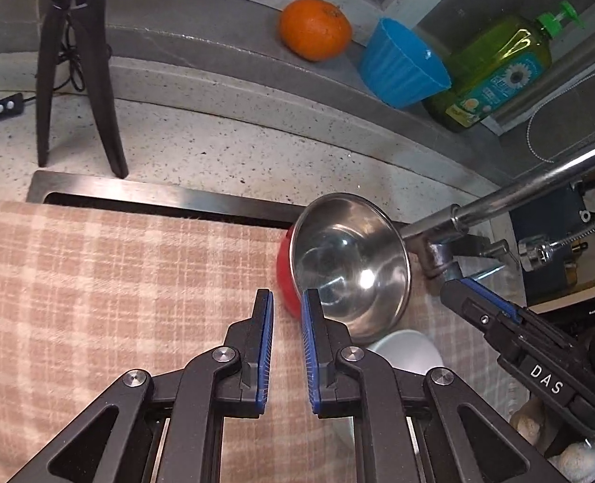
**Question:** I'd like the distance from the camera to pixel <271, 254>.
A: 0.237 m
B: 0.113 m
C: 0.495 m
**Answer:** A: 0.237 m

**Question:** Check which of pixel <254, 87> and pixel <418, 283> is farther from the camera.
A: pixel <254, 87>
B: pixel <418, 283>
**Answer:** B: pixel <418, 283>

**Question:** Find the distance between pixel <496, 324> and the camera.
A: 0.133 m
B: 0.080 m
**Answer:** A: 0.133 m

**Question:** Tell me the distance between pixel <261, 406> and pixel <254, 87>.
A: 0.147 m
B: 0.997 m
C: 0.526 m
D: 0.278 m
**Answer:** D: 0.278 m

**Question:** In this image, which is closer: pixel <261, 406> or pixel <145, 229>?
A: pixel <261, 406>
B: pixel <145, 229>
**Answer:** A: pixel <261, 406>

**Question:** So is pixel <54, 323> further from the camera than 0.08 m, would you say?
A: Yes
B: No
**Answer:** A: Yes

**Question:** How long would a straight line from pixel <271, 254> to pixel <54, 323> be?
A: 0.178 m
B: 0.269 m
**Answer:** A: 0.178 m

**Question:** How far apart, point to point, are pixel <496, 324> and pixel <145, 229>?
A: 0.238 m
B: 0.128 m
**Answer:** A: 0.238 m

